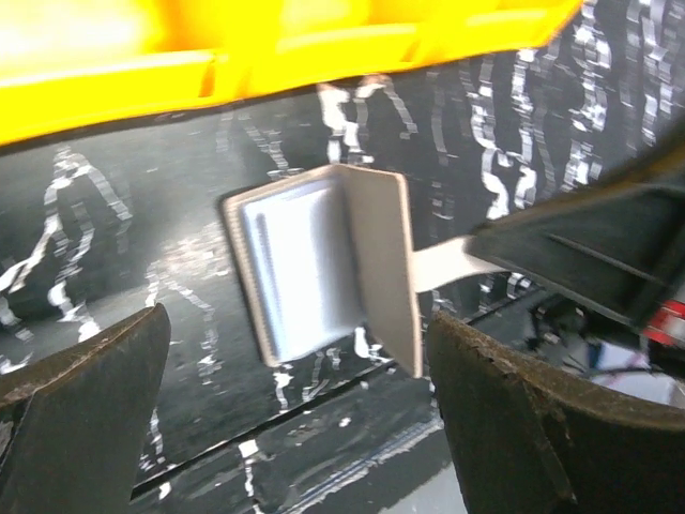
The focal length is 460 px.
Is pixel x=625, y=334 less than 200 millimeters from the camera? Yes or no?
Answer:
no
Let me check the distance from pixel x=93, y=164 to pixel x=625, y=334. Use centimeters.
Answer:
47.4
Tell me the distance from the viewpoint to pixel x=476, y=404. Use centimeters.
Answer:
10.9
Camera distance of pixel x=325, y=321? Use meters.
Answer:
0.291
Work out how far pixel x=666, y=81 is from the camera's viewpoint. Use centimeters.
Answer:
52.7
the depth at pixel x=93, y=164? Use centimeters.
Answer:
20.3
